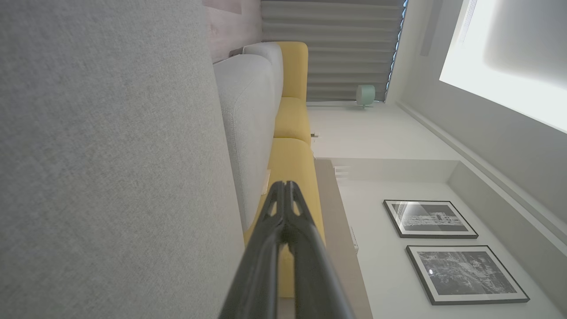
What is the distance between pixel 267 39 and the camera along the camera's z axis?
10.920 ft

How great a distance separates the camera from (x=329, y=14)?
3110mm

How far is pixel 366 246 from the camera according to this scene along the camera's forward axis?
5.282 ft

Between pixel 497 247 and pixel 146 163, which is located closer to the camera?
pixel 146 163

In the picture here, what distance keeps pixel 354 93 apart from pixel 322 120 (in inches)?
45.73

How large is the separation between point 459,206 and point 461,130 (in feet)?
3.198

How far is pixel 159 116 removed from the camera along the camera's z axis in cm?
19.8

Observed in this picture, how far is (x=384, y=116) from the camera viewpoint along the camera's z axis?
3194 millimetres

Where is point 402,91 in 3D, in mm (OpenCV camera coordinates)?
(2027, -1308, 3627)

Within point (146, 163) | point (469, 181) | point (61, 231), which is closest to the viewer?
point (61, 231)

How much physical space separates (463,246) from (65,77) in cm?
215.1

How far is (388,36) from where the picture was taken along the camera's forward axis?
3.238 meters

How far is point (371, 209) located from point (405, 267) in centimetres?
56.9

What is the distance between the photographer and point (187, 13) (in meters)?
0.256

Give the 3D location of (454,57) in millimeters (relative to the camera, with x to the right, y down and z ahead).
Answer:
(2036, -1328, 2480)

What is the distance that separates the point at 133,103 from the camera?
0.166m

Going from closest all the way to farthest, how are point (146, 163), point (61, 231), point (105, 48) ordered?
point (61, 231) < point (105, 48) < point (146, 163)

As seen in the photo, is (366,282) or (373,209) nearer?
(366,282)

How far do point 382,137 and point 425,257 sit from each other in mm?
1484

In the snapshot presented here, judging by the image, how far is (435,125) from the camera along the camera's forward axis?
9.024ft

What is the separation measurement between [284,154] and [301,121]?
2.104ft

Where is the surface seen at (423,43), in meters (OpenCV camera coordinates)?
(2.071, -1.858, 3.115)
